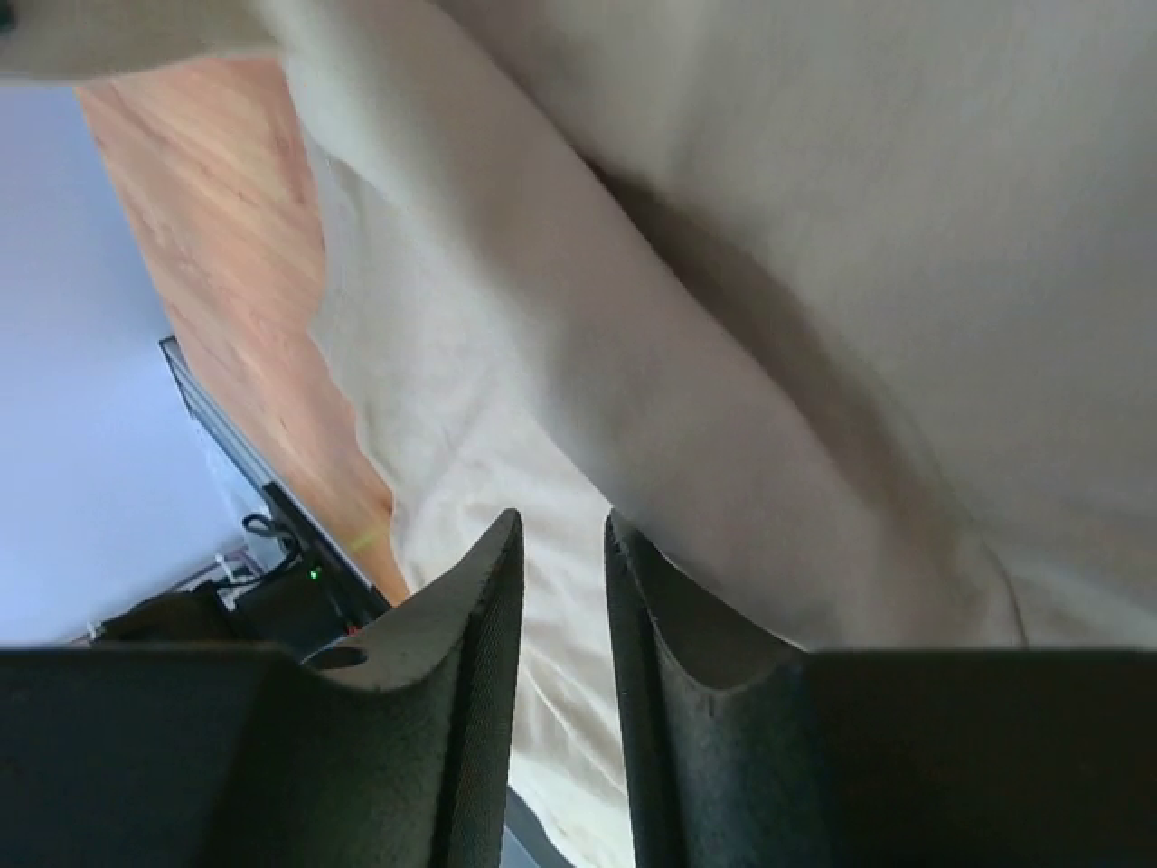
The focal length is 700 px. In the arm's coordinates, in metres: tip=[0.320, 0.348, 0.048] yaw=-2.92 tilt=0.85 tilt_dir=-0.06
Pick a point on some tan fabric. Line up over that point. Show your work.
Tan fabric: at (933, 170)
Where the gripper would land: (654, 468)
Error right in the image ≈ 0.042 m
Error up in the image ≈ 0.079 m
Image right, in the arm's axes = (cos(yaw), sin(yaw)) = (cos(-2.92), sin(-2.92)) = (-0.976, -0.220)
Image up, in the arm's axes = (-sin(yaw), cos(yaw)) = (0.220, -0.976)
Move = error right × image right + error up × image up = 0.042 × (-0.976, -0.220) + 0.079 × (0.220, -0.976) = (-0.024, -0.086) m
Goal = tip + move = (0.320, 0.348) + (-0.024, -0.086) = (0.296, 0.262) m
Length of the move = √((-0.024)² + (-0.086)²) = 0.089 m
Lined up before moving (within 0.02 m)? 0.089 ≥ 0.02, so no
